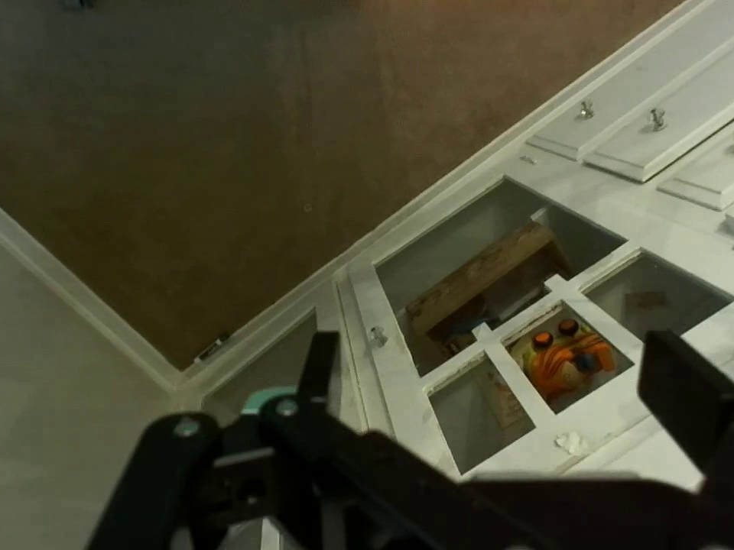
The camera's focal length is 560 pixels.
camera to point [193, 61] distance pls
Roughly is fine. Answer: About 121 cm.
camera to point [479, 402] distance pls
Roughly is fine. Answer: About 81 cm.
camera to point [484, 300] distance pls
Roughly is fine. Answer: About 98 cm.
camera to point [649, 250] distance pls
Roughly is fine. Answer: About 72 cm.
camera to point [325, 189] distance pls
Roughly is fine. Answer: About 134 cm.
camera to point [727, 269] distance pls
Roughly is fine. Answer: About 61 cm.
